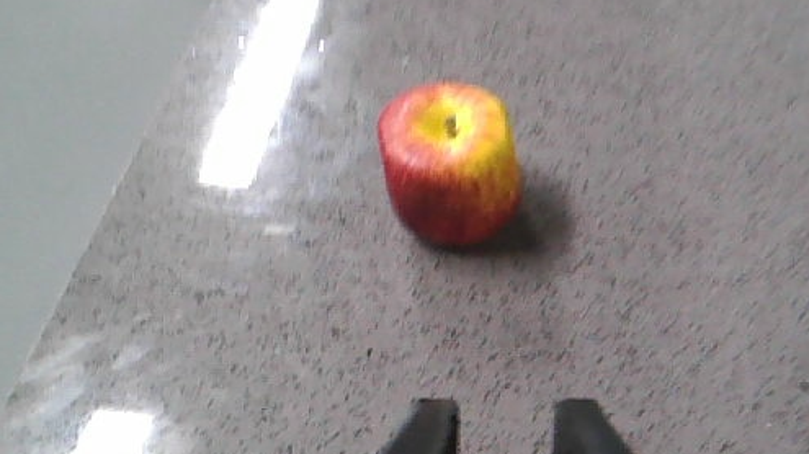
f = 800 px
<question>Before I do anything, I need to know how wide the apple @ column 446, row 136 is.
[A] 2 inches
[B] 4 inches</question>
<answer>[A]</answer>
